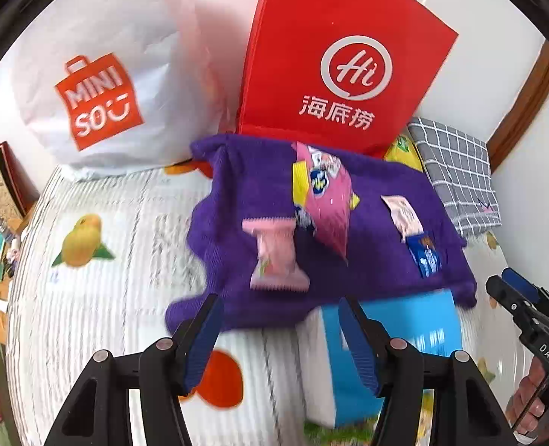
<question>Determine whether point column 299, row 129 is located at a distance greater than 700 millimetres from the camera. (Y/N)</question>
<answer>N</answer>
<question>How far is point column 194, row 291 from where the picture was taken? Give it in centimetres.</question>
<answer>18.3 centimetres</answer>
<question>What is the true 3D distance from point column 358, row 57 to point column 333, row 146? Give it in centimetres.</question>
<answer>13.0 centimetres</answer>
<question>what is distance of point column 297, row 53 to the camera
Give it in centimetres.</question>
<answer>18.4 centimetres</answer>
